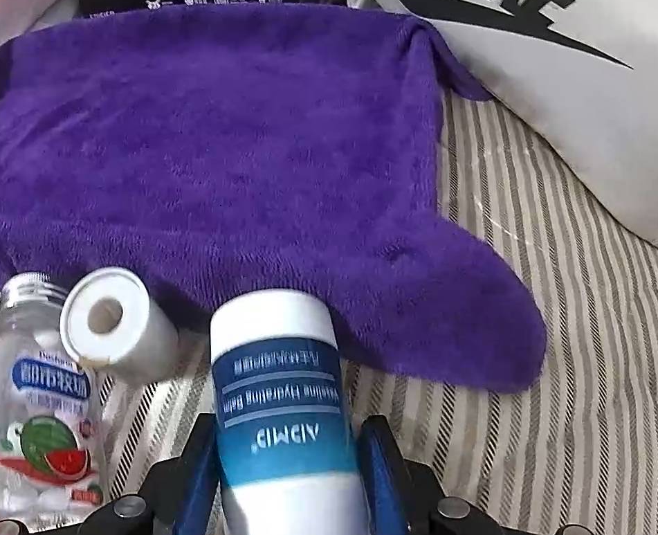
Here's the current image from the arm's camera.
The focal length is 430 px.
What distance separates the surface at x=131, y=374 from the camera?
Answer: about 11.3 centimeters
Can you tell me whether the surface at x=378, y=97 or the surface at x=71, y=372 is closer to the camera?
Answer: the surface at x=71, y=372
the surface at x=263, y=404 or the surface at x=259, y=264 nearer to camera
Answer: the surface at x=263, y=404
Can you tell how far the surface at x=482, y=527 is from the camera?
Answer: about 6.2 centimeters
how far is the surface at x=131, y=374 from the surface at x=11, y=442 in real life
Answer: about 4.2 centimeters
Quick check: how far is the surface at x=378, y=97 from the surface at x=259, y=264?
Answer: about 15.0 centimeters
